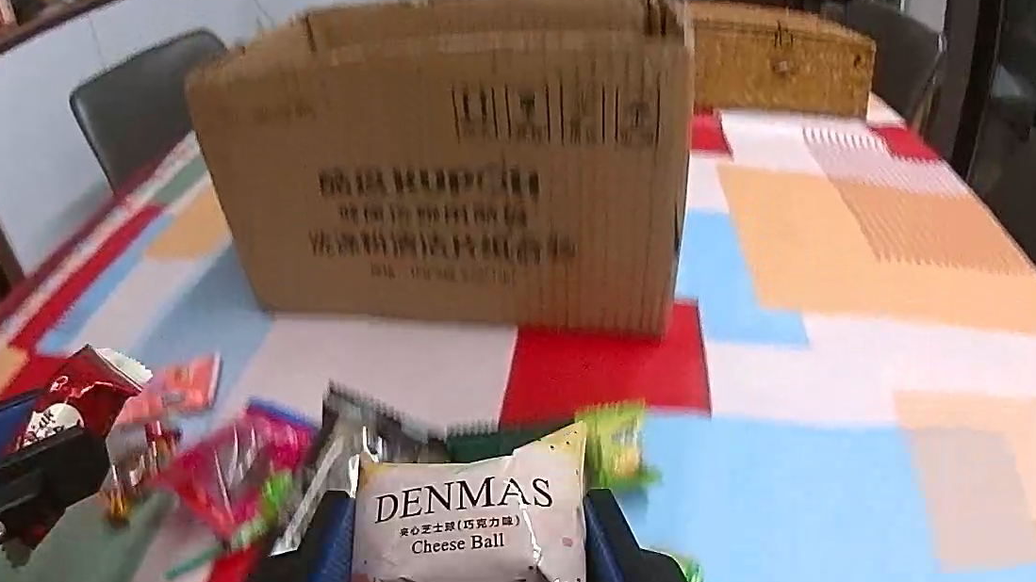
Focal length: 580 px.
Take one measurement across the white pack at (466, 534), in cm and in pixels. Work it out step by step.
Physical span ~ 4.4 cm
Endpoints: (353, 535), (584, 533)
Span in pixels = sqrt((584 - 353)**2 + (535 - 533)**2) = 231 px
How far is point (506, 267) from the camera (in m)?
0.271
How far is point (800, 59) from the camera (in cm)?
47.0
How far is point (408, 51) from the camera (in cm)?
20.5
